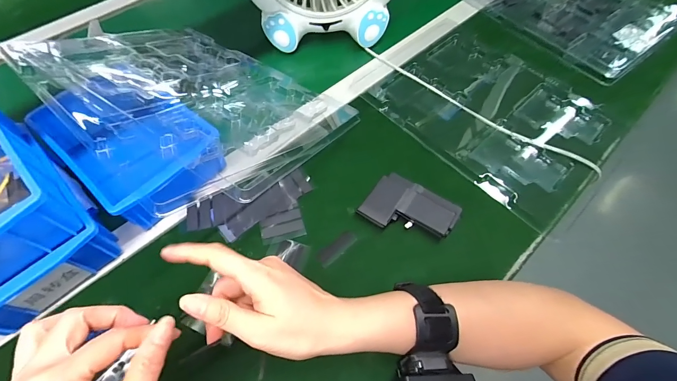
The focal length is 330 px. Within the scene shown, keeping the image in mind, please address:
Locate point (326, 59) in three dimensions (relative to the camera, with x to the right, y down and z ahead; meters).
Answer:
(-0.022, -0.228, 0.564)

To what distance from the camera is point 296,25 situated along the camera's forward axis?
50.2 cm

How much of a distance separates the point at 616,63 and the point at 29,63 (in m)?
0.87

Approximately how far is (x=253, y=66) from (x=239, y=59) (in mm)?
24

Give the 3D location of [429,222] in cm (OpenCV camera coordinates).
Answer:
(10.2, 3.6, 36.6)

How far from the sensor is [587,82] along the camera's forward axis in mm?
604

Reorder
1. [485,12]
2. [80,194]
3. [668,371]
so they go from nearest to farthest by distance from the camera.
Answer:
[668,371]
[80,194]
[485,12]

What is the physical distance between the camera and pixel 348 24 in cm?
51.4

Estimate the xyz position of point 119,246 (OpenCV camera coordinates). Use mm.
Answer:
(-243, 62, 361)

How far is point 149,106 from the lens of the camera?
37.0 cm

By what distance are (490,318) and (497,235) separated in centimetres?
12.6

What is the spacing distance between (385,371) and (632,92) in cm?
66.6

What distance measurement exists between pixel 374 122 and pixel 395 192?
4.86 inches

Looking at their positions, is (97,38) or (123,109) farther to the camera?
(97,38)

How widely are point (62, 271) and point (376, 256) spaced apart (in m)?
0.31

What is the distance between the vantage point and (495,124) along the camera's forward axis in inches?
18.00

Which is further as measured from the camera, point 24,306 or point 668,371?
point 24,306

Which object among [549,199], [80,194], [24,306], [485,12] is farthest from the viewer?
[485,12]

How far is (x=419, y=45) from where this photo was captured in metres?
0.55

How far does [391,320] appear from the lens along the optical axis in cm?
25.8

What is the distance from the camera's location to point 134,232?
0.38 metres

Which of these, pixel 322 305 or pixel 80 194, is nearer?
pixel 322 305

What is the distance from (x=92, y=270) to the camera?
13.51 inches
